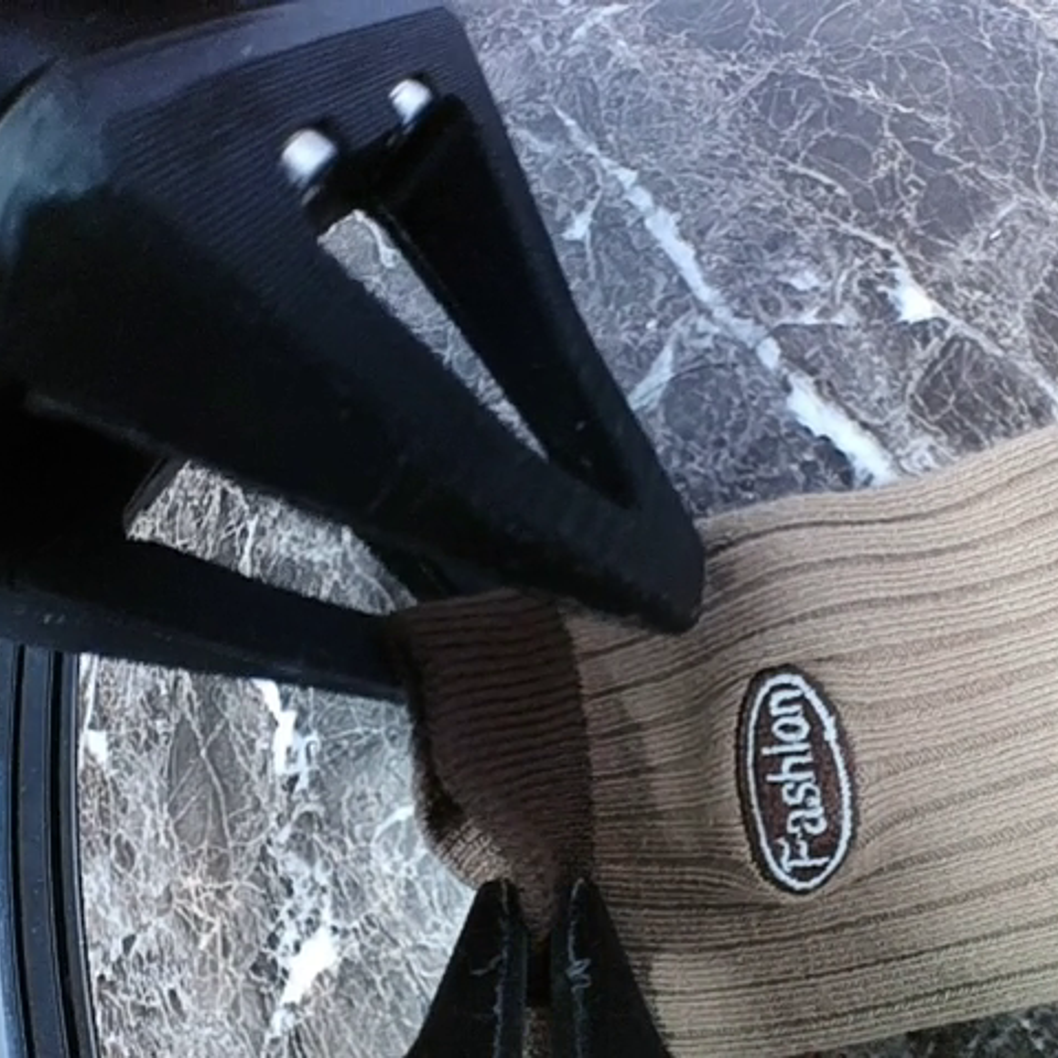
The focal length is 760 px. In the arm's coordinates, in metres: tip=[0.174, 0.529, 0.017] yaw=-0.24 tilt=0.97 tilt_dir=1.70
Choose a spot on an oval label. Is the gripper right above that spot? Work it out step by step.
Oval label: at (794, 761)
Spot straight below the gripper: (555, 911)
Error right in the picture ≈ 0.036 m
Error up in the picture ≈ 0.019 m
Picture right, in the arm's axes = (cos(yaw), sin(yaw)) = (cos(-0.24), sin(-0.24)) = (0.971, -0.238)
Picture up, in the arm's axes = (-sin(yaw), cos(yaw)) = (0.238, 0.971)
Move = error right * picture right + error up * picture up = 0.036 * (0.971, -0.238) + 0.019 * (0.238, 0.971) = (0.039, 0.010) m
Goal = tip + move = (0.174, 0.529) + (0.039, 0.010) = (0.213, 0.539) m
Distance to move = sqrt(0.039^2 + 0.010^2) = 0.040 m
Lined up (within 0.02 m)? 0.040 >= 0.02, so no
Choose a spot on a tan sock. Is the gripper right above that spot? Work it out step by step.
Tan sock: at (937, 781)
Spot straight below the gripper: (555, 911)
Error right in the picture ≈ 0.053 m
Error up in the picture ≈ 0.014 m
Picture right, in the arm's axes = (cos(yaw), sin(yaw)) = (cos(-0.24), sin(-0.24)) = (0.971, -0.238)
Picture up, in the arm's axes = (-sin(yaw), cos(yaw)) = (0.238, 0.971)
Move = error right * picture right + error up * picture up = 0.053 * (0.971, -0.238) + 0.014 * (0.238, 0.971) = (0.055, 0.001) m
Goal = tip + move = (0.174, 0.529) + (0.055, 0.001) = (0.229, 0.530) m
Distance to move = sqrt(0.055^2 + 0.001^2) = 0.055 m
Lined up (within 0.02 m)? 0.055 >= 0.02, so no
